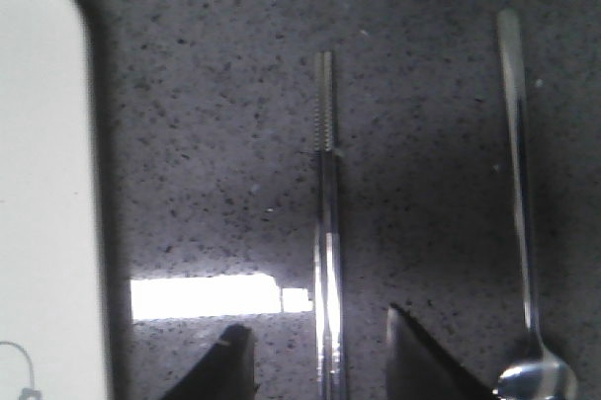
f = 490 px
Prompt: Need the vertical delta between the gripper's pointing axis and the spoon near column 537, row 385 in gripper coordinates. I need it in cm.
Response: down 7.0

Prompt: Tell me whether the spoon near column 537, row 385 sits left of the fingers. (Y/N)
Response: N

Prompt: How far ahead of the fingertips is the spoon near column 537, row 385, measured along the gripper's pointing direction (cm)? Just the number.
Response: 7.9

